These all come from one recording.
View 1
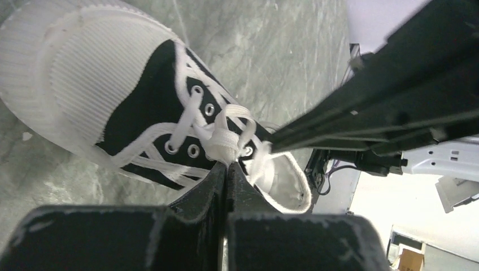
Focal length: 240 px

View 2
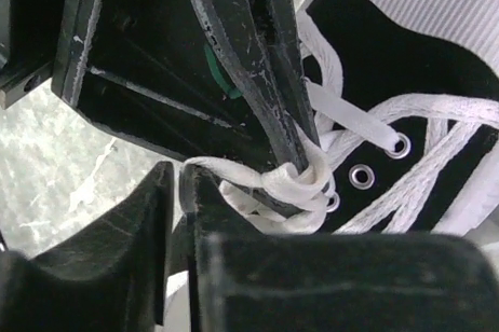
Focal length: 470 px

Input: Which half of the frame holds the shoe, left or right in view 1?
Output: left
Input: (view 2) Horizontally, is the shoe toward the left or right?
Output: right
